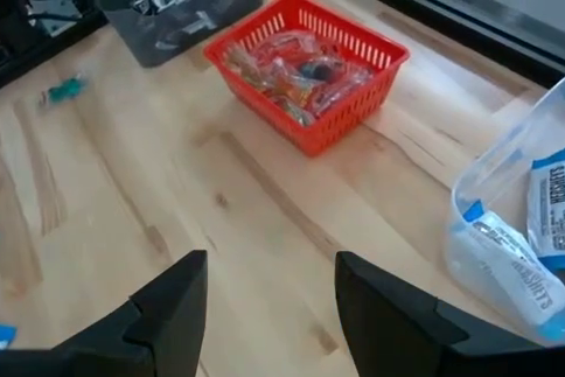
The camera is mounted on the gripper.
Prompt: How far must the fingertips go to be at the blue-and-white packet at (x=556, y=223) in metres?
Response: About 0.227 m.

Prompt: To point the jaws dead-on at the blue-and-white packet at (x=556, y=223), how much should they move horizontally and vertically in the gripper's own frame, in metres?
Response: Right: 0.186 m, down: 0.038 m.

